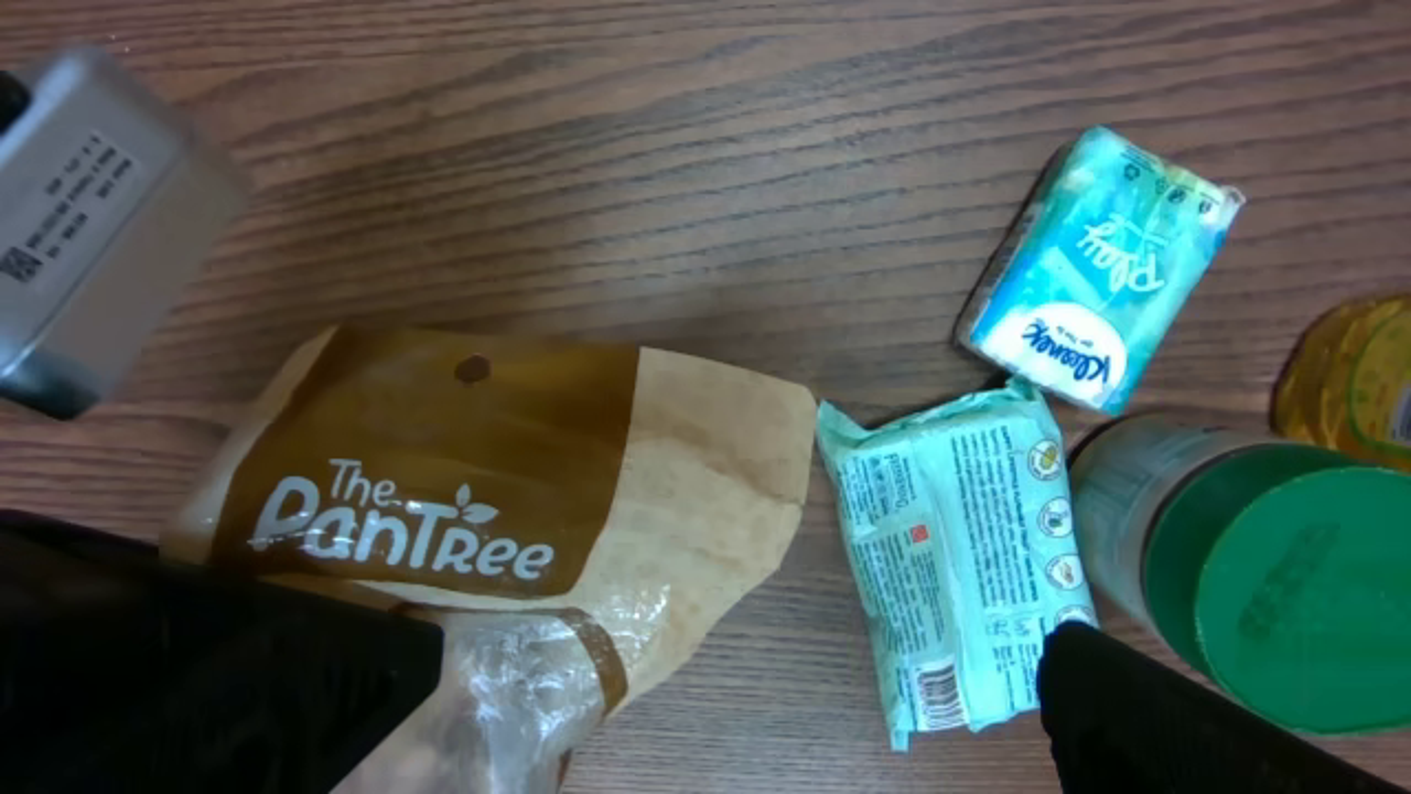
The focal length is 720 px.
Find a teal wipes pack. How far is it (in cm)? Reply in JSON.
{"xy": [1099, 263], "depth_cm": 21.2}
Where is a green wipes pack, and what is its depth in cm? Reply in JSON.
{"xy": [949, 477], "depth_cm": 22.2}
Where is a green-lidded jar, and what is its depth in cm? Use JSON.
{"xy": [1242, 528], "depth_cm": 16.3}
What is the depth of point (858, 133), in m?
0.240
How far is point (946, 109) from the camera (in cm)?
23.7
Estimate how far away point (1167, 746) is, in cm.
7.0
